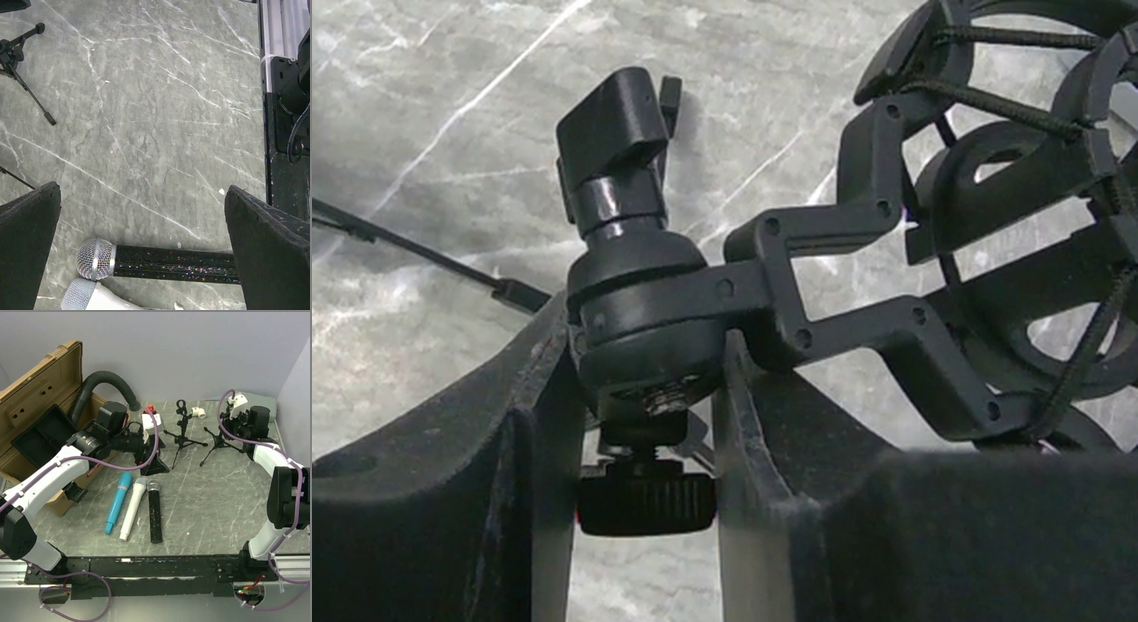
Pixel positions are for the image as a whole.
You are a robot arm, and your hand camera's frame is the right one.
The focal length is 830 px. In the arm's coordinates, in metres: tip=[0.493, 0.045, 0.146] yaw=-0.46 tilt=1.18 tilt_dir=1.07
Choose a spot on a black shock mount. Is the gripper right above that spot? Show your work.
Black shock mount: pixel (1117, 214)
Spot straight below the gripper: (650, 314)
Gap right in the picture: about 0.061 m
Gap up in the picture: about 0.007 m
Picture right, in the arm's axes = (cos(yaw), sin(yaw)) = (cos(-0.46), sin(-0.46)) = (0.896, -0.444)
Picture up, in the arm's axes = (-sin(yaw), cos(yaw)) = (0.444, 0.896)
Move = gap right * picture right + gap up * picture up = 0.061 * (0.896, -0.444) + 0.007 * (0.444, 0.896) = (0.058, -0.021) m
Goal = tip + move = (0.493, 0.045) + (0.058, -0.021) = (0.551, 0.024) m
Length of the move = sqrt(0.058^2 + (-0.021)^2) = 0.062 m
Lined up (within 0.02 m)? 0.062 >= 0.02, so no
